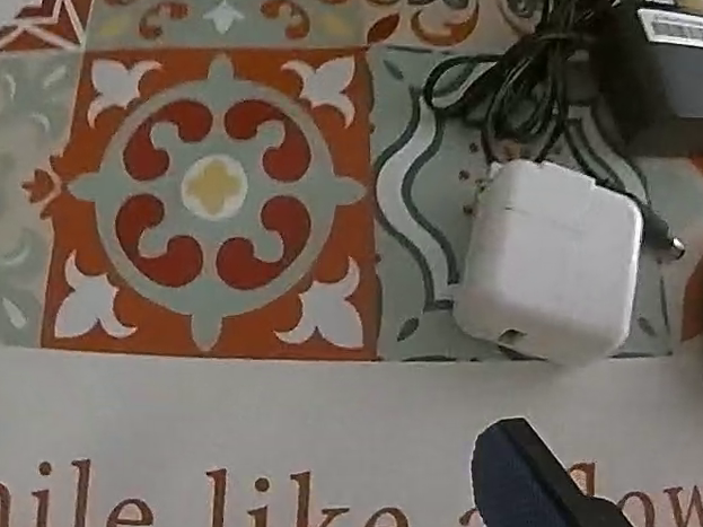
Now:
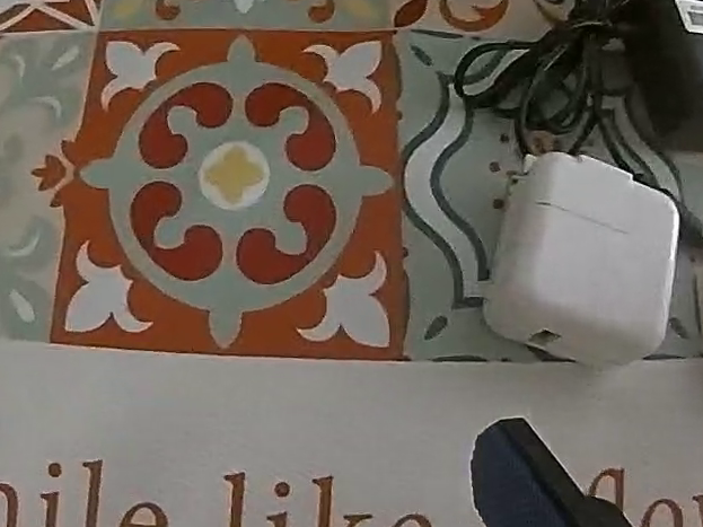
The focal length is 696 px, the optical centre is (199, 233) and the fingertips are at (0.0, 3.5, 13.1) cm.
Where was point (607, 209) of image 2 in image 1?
[571, 213]
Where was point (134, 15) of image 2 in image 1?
[119, 35]
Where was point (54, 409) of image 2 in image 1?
[45, 410]
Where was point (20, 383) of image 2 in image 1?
[13, 386]
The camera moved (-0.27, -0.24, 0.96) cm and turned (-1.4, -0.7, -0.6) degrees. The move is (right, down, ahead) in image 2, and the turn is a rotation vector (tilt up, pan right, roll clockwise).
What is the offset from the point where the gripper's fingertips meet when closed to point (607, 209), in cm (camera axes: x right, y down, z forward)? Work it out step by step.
In image 1: (571, 213)
Lens distortion: too large to triangulate
Estimated depth ≈ 14.7 cm
Right of the camera ≈ 9.8 cm
Down from the camera ≈ -0.6 cm
From the fingertips = (right, down, depth) - fingertips = (9.8, -0.6, 14.7) - (0.0, 3.5, 13.1) = (9.8, -4.1, 1.6) cm
Between the fingers? no
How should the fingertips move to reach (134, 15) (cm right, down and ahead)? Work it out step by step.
In image 1: (119, 35)
Lens distortion: small
Corrected for the turn = (119, 35) rotated by (1.4, 0.7, 0.6) degrees = (129, 16)
Disparity in x = 129 - 134 = -5 px, too small to triangulate
Estimated depth ≈ 21.6 cm
Right of the camera ≈ -2.1 cm
Down from the camera ≈ -7.0 cm
From the fingertips = (right, down, depth) - fingertips = (-2.1, -7.0, 21.6) - (0.0, 3.5, 13.1) = (-2.1, -10.5, 8.5) cm
Between the fingers? no
